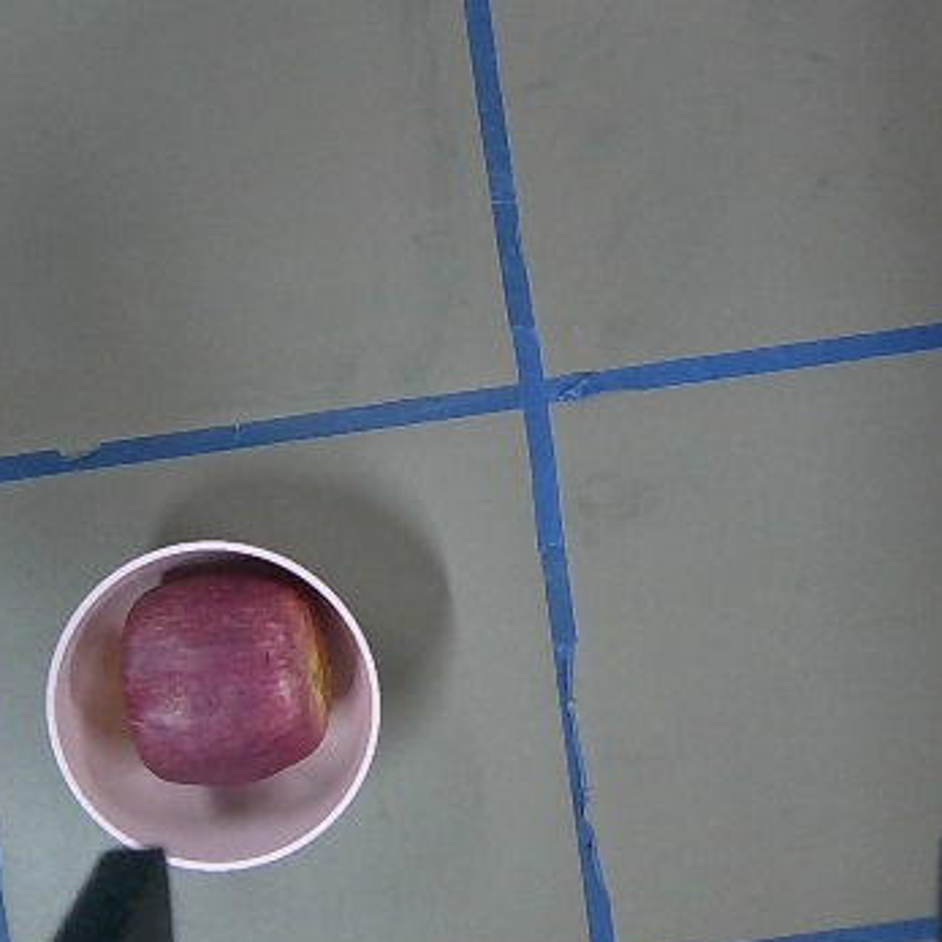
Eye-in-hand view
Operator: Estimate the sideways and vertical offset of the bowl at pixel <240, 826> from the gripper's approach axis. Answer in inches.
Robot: Move the gripper 3.8 inches left and 5.3 inches down.
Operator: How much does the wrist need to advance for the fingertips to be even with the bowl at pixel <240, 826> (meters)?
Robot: About 0.314 meters.
